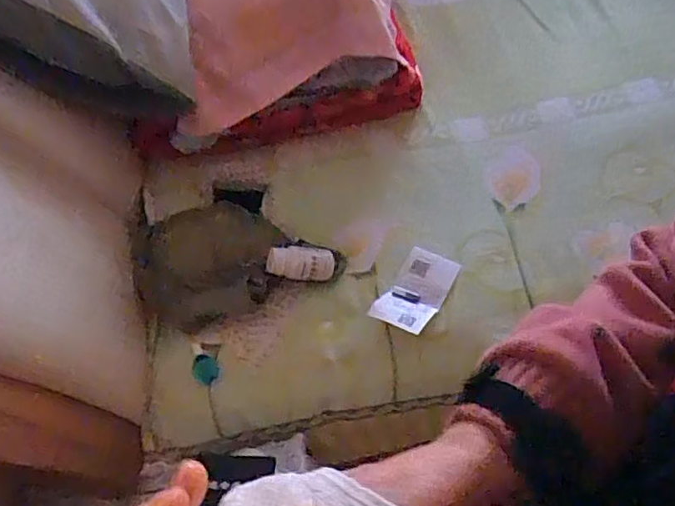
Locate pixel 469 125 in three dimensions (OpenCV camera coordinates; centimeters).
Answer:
(20.3, -19.5, 90.2)

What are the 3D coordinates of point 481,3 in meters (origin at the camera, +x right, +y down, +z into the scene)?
(0.257, -0.441, 1.055)

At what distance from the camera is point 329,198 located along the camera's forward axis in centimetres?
88.1

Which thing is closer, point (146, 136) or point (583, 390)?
point (583, 390)

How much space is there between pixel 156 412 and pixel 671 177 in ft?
2.626

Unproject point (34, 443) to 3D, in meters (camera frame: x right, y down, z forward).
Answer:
(-0.303, 0.195, 0.634)

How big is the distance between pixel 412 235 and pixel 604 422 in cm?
59.5

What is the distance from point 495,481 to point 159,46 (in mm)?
721

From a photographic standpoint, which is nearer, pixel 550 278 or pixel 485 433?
pixel 485 433

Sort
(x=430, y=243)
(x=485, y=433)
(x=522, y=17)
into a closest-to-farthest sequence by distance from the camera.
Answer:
(x=485, y=433)
(x=430, y=243)
(x=522, y=17)

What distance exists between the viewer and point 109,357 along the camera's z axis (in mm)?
788

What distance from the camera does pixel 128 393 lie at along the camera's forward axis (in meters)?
0.797

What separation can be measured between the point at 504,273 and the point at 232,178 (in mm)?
430

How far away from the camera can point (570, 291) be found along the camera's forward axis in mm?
789

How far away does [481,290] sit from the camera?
0.803 m

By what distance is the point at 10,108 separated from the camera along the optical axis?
75.3 cm

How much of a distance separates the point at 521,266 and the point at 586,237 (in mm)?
106

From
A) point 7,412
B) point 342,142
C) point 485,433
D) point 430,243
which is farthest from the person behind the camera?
point 342,142

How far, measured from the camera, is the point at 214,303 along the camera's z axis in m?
0.822

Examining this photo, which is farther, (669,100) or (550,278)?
(669,100)

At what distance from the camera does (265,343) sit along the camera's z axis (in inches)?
31.89

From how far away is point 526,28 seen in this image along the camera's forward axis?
103.6 cm

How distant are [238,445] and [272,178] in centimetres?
38.8
